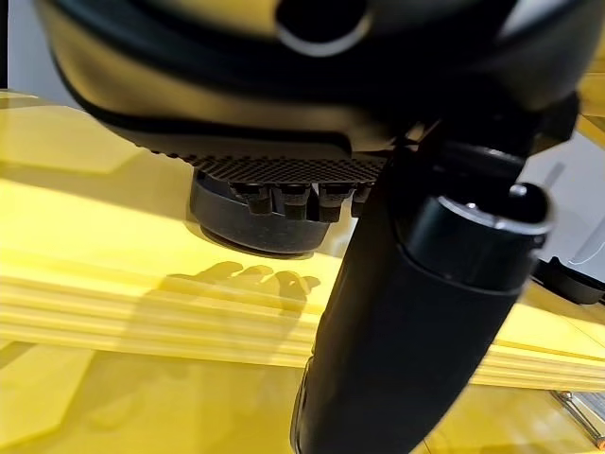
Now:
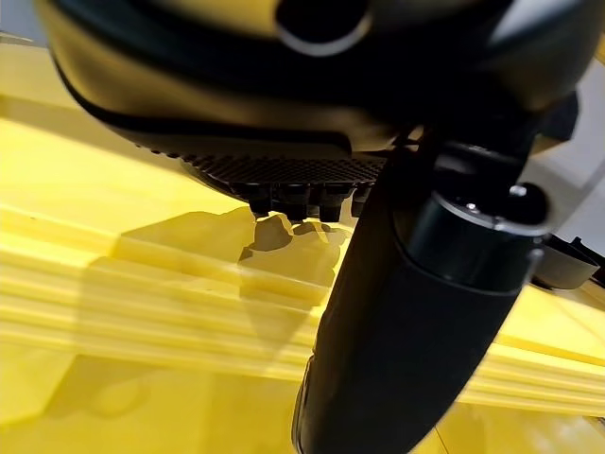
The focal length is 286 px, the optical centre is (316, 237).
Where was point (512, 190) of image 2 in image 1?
on the gripper
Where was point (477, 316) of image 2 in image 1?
on the gripper
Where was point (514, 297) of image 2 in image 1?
on the gripper
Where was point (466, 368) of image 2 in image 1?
on the gripper
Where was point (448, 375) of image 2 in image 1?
on the gripper
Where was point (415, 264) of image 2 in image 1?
on the gripper
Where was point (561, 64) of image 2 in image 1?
on the gripper
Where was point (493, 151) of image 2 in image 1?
on the gripper
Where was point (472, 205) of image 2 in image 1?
on the gripper
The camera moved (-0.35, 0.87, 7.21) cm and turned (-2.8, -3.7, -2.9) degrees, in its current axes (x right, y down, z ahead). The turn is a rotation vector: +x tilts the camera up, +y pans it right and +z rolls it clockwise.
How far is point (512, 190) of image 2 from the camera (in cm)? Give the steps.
In image 1: it moves with the camera, so can't triangulate
Estimated depth: about 5.9 cm
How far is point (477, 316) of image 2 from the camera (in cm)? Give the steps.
In image 1: it moves with the camera, so can't triangulate
Estimated depth: about 6.4 cm
